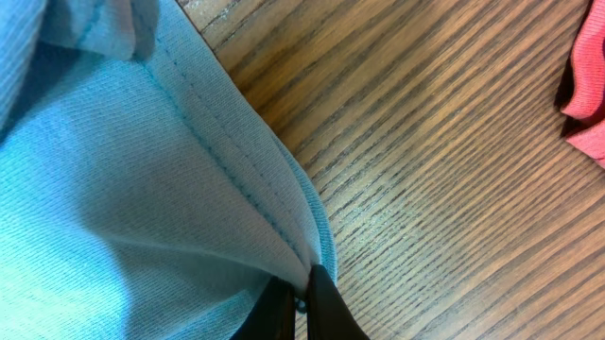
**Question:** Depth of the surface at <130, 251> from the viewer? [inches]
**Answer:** approximately 3.2 in

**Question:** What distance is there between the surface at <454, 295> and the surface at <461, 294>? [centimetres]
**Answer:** approximately 0.3 cm

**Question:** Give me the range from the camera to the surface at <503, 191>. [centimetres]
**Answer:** approximately 10.3 cm

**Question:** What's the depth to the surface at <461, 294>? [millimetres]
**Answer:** approximately 116 mm

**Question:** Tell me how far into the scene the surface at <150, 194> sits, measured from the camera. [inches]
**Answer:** approximately 3.1 in

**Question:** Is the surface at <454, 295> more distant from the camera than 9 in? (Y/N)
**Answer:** N

